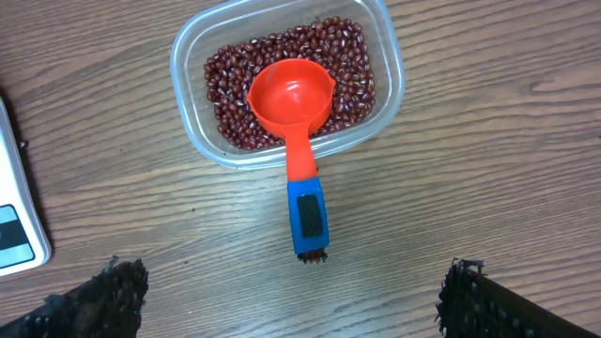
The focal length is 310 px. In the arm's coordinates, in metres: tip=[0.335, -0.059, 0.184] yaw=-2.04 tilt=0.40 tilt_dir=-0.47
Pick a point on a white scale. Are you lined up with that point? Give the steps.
White scale: at (25, 250)
Going straight down, the gripper lands at: (298, 218)
Gap right in the picture ≈ -0.252 m
Gap up in the picture ≈ -0.048 m
Picture right, in the arm's axes = (cos(yaw), sin(yaw)) = (cos(-2.04), sin(-2.04)) = (-0.452, -0.892)
Picture up, in the arm's axes = (-sin(yaw), cos(yaw)) = (0.892, -0.452)
Move = gap right × picture right + gap up × picture up = -0.252 × (-0.452, -0.892) + (-0.048) × (0.892, -0.452) = (0.071, 0.246) m
Target = tip + move = (0.335, -0.059) + (0.071, 0.246) = (0.406, 0.187) m
Distance to move = √(0.071² + 0.246²) = 0.256 m
Lined up (within 0.02 m)? 0.256 ≥ 0.02, so no
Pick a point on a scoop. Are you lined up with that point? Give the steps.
Scoop: at (291, 92)
Going straight down, the gripper lands at: (298, 218)
Gap right in the picture ≈ -0.006 m
Gap up in the picture ≈ 0.092 m
Picture right, in the arm's axes = (cos(yaw), sin(yaw)) = (cos(-2.04), sin(-2.04)) = (-0.452, -0.892)
Picture up, in the arm's axes = (-sin(yaw), cos(yaw)) = (0.892, -0.452)
Move = gap right × picture right + gap up × picture up = -0.006 × (-0.452, -0.892) + 0.092 × (0.892, -0.452) = (0.085, -0.036) m
Target = tip + move = (0.335, -0.059) + (0.085, -0.036) = (0.420, -0.095) m
Distance to move = √(0.085² + (-0.036)²) = 0.092 m
Lined up (within 0.02 m)? 0.092 ≥ 0.02, so no
